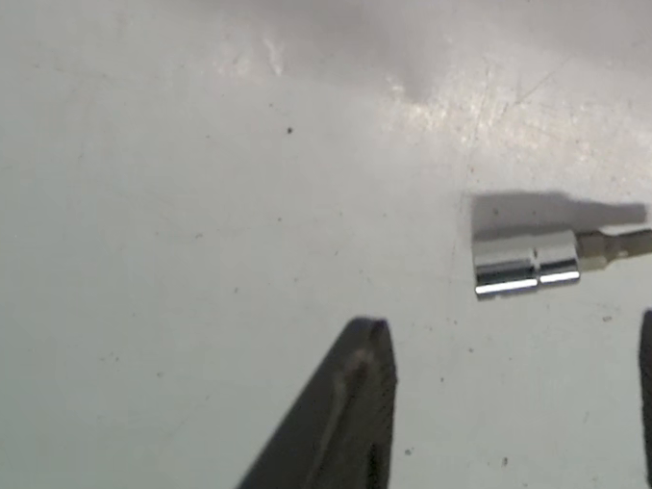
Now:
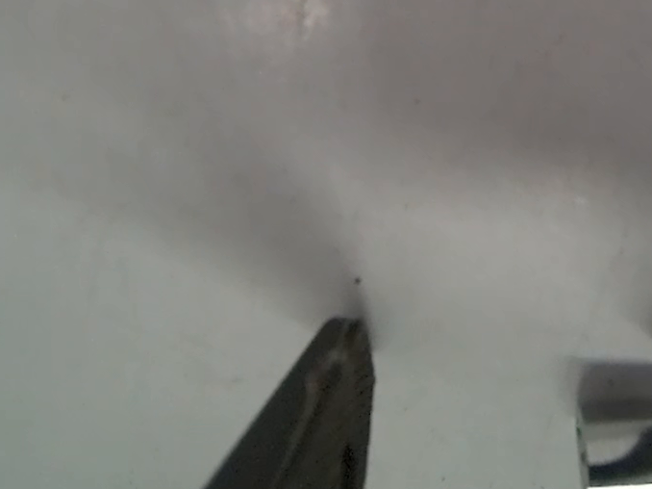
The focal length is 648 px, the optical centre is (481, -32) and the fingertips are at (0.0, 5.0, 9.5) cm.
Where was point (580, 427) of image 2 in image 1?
[474, 255]
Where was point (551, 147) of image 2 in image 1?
[424, 2]
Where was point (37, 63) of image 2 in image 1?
out of view
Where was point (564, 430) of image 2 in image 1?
[464, 262]
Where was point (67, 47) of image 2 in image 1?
out of view
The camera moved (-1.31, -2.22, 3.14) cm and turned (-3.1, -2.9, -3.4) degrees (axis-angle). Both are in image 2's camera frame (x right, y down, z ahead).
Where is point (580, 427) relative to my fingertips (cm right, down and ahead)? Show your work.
Same point in image 1: (474, 255)
Lens distortion: small
With the camera's turn undone = (474, 255) rotated by (3.1, 2.9, 3.4) degrees = (491, 214)
Disparity in y = 214 - 427 = -213 px
Pixels from centre = 214 - (-32) = 246 px
Depth = (focal length * move down - pixels from centre * move ahead) / disparity = (648 * (-2.22) - 246 * 3.14) / (-213) = (-1438.56 - 772.44) / (-213) = -2211 / (-213) = 10.4 cm
Right of the camera ≈ 1.6 cm
Down from the camera ≈ 6.9 cm
From the fingertips = (right, down, depth) - fingertips = (1.6, 6.9, 10.4) - (0.0, 5.0, 9.5) = (1.6, 1.9, 0.9) cm
Between the fingers? no
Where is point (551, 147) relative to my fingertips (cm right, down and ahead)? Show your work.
Same point in image 1: (424, 2)
Lens distortion: small
With the camera's turn undone = (424, 2) rotated by (3.1, 2.9, 3.4) degrees = (456, -36)
Disparity in y = -36 - 147 = -183 px
Pixels from centre = -36 - (-32) = -4 px
Depth = (focal length * move down - pixels from centre * move ahead) / disparity = (648 * (-2.22) - (-4) * 3.14) / (-183) = (-1438.56 - (-12.56)) / (-183) = -1426 / (-183) = 7.8 cm
Right of the camera ≈ 0.8 cm
Down from the camera ≈ 2.0 cm
From the fingertips = (right, down, depth) - fingertips = (0.8, 2.0, 7.8) - (0.0, 5.0, 9.5) = (0.8, -3.0, -1.7) cm
Between the fingers? no
